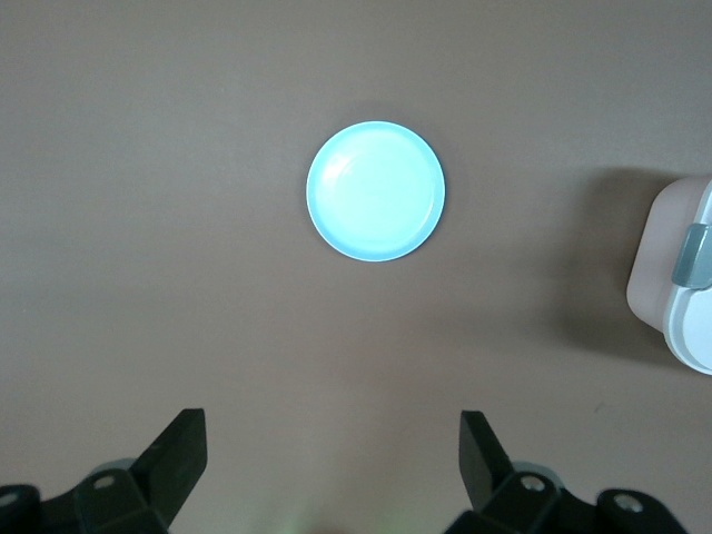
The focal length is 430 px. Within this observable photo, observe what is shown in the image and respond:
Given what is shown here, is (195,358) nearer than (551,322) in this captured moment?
No

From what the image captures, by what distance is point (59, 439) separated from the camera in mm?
700

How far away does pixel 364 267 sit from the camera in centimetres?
61.7

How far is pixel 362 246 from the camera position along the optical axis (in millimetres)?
606

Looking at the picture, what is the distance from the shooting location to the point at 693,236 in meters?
0.430

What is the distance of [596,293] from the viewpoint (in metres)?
0.599

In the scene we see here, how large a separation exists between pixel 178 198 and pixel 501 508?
0.621 metres

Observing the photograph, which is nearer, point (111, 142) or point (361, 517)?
point (111, 142)

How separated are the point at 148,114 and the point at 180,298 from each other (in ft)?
0.877

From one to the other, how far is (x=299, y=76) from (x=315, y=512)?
2.166 ft

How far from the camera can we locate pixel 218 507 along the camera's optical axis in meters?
0.701

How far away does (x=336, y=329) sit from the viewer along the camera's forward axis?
2.083 ft

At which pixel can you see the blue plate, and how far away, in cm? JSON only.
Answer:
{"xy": [375, 193], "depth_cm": 59.3}

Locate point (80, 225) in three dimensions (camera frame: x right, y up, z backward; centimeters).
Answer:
(-41.5, 6.9, -63.6)

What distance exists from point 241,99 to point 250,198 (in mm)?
135

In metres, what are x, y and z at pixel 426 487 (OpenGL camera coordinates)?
(0.104, -0.336, -0.667)

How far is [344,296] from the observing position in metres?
0.626

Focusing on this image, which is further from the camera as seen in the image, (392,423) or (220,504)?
(220,504)
